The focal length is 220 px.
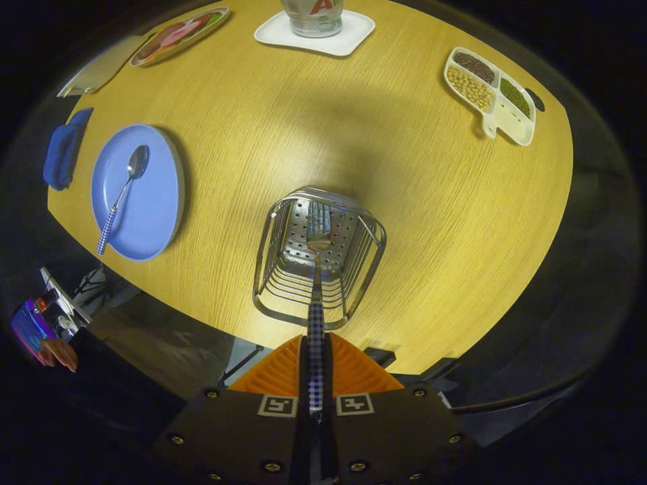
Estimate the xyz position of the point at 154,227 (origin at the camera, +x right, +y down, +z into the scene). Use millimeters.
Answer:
(-233, -27, 241)

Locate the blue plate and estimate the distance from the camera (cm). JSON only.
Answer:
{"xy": [157, 201], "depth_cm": 22.8}

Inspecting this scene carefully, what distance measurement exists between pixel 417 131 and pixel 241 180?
0.200 metres

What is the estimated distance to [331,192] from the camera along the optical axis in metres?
0.219

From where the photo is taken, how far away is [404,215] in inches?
8.93

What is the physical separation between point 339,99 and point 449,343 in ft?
1.444

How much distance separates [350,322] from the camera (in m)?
0.288

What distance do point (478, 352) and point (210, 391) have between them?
19.15 inches

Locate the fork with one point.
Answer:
(317, 269)

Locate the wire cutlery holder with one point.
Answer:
(278, 283)

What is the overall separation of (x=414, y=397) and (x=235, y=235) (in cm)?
24.9

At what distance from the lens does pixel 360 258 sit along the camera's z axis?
0.786 feet

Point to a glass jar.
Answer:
[316, 31]

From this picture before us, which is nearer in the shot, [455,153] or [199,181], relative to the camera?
[455,153]

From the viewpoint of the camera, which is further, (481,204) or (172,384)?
(172,384)

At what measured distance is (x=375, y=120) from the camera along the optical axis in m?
0.191

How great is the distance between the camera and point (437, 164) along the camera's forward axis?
0.664 feet

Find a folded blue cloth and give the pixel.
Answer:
(62, 156)

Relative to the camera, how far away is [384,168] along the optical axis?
0.689 feet

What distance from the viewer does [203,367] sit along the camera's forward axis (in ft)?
1.142

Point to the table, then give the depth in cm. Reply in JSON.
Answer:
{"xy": [420, 222], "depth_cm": 22.8}

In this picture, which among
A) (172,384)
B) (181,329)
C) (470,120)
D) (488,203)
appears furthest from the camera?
(181,329)

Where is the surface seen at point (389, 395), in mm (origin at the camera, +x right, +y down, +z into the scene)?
(26, 67, 62)
